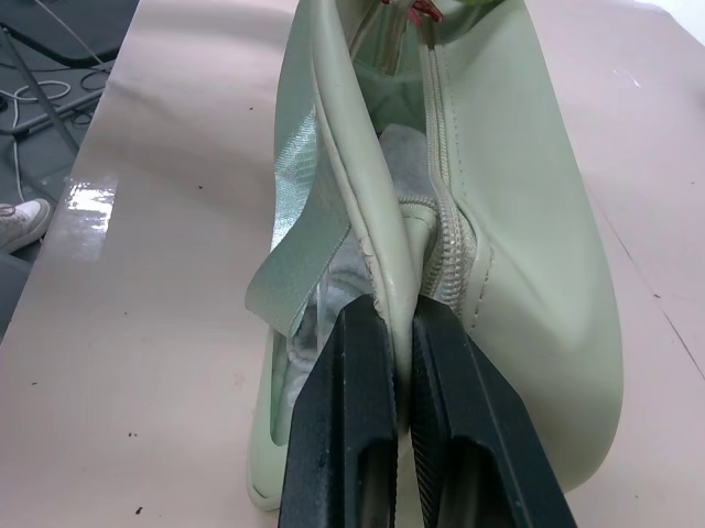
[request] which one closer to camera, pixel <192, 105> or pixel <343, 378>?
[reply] pixel <343, 378>
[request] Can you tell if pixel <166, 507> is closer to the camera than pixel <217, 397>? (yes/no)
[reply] yes
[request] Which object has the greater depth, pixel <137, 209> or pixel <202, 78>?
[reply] pixel <202, 78>
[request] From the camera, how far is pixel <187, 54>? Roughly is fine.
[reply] 0.39 m
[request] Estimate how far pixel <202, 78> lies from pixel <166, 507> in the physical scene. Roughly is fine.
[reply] 0.33 m
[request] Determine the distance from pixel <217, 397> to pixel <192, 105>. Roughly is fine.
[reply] 0.24 m
